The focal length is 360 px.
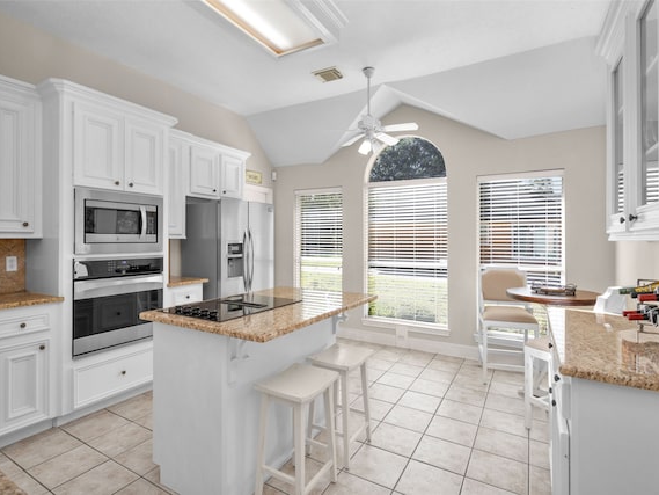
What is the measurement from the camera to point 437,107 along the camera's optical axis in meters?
3.89

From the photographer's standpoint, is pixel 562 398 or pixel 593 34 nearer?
pixel 562 398

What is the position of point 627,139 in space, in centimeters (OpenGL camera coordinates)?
(138, 50, -166)

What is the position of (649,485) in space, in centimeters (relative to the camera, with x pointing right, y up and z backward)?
(98, -73, -110)

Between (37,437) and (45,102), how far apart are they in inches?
94.8

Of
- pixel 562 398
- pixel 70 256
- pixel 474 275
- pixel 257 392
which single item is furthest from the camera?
pixel 474 275

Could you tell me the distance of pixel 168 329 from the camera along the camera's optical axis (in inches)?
77.5

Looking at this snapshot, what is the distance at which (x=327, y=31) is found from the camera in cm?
243

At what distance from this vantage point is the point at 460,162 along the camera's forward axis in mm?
4177

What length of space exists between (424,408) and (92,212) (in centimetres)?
309

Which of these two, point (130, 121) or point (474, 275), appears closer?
point (130, 121)

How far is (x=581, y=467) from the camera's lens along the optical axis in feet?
3.88

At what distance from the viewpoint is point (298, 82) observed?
12.4 ft

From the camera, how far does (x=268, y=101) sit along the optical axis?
4334mm

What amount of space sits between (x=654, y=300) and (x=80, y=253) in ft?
11.2

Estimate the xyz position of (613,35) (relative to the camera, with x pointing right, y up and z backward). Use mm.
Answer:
(1461, 1090, -1843)

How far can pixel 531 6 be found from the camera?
8.27ft

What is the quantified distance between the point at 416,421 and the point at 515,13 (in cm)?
311

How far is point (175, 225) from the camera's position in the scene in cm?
369

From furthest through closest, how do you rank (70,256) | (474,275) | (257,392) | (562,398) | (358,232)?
(358,232) → (474,275) → (70,256) → (257,392) → (562,398)

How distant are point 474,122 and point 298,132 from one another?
219 centimetres

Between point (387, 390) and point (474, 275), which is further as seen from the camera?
point (474, 275)

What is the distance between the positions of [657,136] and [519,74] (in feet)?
7.51
